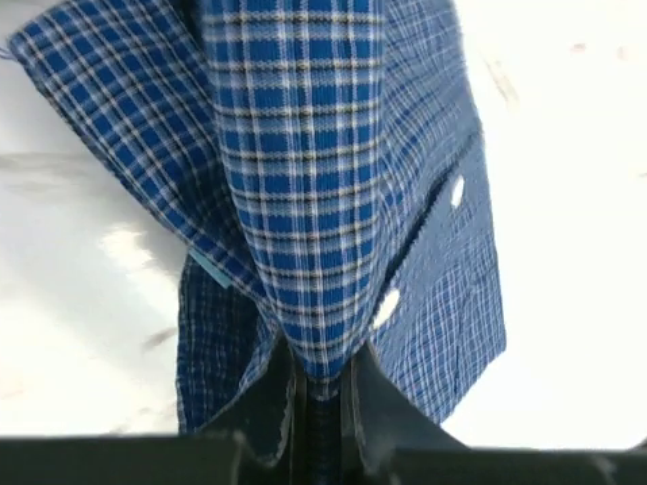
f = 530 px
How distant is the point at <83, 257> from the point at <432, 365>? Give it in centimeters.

20.0

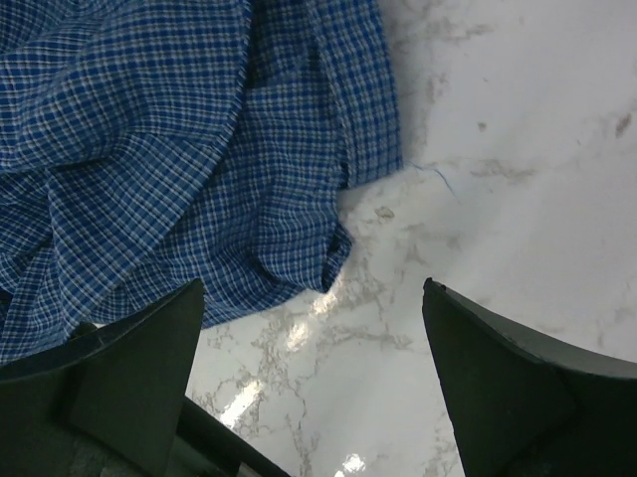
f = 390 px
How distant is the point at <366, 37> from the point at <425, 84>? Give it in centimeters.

5.2

